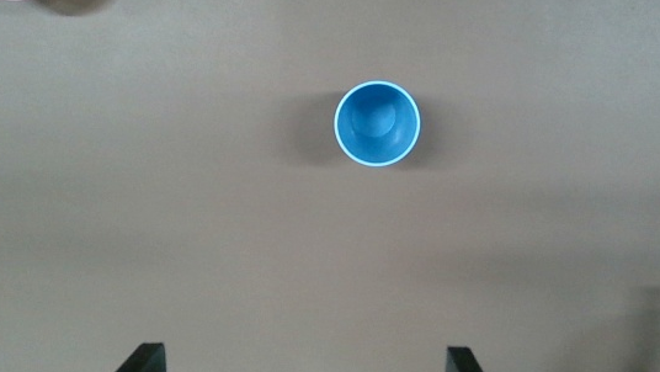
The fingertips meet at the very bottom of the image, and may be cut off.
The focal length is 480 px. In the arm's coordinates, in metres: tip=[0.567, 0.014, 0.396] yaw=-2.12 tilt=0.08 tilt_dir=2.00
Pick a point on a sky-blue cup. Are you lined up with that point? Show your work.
Sky-blue cup: pixel (377, 123)
Where the gripper would land: (344, 172)
Offset right in the image: about 0.038 m
Offset up in the image: about 0.057 m
Image right, in the arm's axes = (cos(yaw), sin(yaw)) = (cos(-2.12), sin(-2.12)) = (-0.522, -0.853)
Image up, in the arm's axes = (-sin(yaw), cos(yaw)) = (0.853, -0.522)
Move = offset right * image right + offset up * image up = 0.038 * (-0.522, -0.853) + 0.057 * (0.853, -0.522) = (0.029, -0.062) m
Goal = tip + move = (0.567, 0.014) + (0.029, -0.062) = (0.596, -0.048) m
Length of the move = sqrt(0.029^2 + (-0.062)^2) = 0.068 m
Lined up (within 0.02 m)? 0.068 >= 0.02, so no
